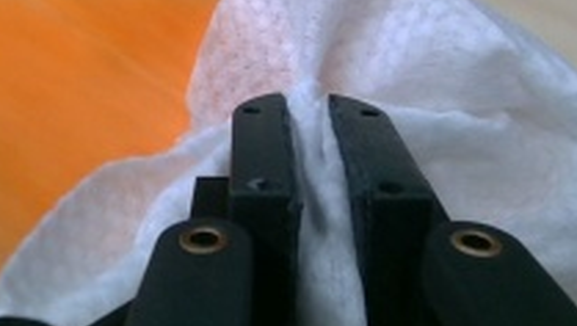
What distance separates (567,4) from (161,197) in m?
0.19

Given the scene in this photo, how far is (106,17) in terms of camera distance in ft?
0.42

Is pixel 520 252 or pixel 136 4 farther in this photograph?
pixel 136 4

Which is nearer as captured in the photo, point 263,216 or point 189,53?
point 263,216

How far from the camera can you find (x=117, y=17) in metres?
0.13

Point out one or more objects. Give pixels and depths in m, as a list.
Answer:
- white wet wipe (432, 100): 0.121 m
- plush fruit (45, 70): 0.127 m

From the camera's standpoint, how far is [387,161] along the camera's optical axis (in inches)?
3.30

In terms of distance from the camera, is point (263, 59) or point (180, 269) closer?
point (180, 269)

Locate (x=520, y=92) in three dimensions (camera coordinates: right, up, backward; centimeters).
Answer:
(4.3, 1.3, -11.5)

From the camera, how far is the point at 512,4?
0.778 ft

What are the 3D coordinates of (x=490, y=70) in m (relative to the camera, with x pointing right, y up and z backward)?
(0.037, 0.018, -0.114)

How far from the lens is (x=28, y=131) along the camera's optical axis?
0.13 meters

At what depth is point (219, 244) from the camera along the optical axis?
0.230 ft

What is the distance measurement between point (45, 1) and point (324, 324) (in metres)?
0.10

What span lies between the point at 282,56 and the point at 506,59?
43mm

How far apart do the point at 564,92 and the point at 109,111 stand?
87 millimetres

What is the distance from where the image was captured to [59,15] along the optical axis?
128 mm

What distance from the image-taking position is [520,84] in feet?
0.37
